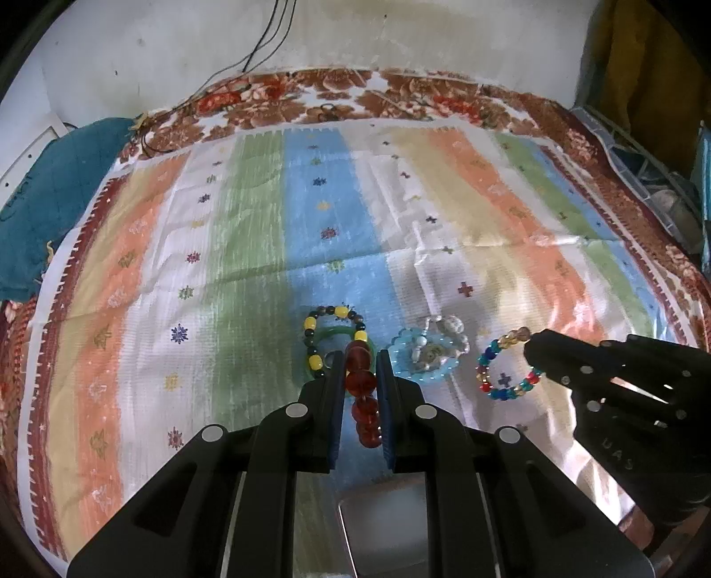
direct distance the metal box at (386, 524)–the brown flowered blanket at (400, 93)	87.2 cm
spatial distance the surface at (560, 302) to the surface at (568, 214)	26.5 cm
extra camera distance the surface at (568, 214) compared to the metal box at (386, 524)	26.1 cm
more distant of the surface at (433, 297) / the brown flowered blanket at (400, 93)	the brown flowered blanket at (400, 93)
estimated depth of the surface at (418, 422)	7.2 cm
the surface at (493, 260)–the surface at (296, 125) distance	50.2 cm
camera-nearest of the surface at (296, 125) and the surface at (493, 260)	the surface at (493, 260)
range to the surface at (560, 302)	30.1 cm
